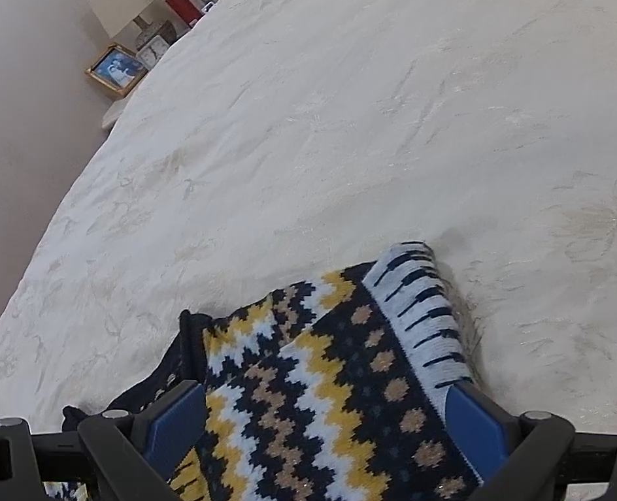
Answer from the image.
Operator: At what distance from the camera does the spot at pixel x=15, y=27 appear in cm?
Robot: About 119.4 cm
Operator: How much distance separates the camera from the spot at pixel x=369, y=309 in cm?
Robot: About 25.2 cm
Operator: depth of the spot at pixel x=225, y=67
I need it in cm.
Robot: About 63.2 cm
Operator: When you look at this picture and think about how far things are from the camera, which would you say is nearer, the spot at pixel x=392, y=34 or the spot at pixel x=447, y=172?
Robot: The spot at pixel x=447, y=172
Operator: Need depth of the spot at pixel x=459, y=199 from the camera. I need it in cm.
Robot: About 26.7 cm
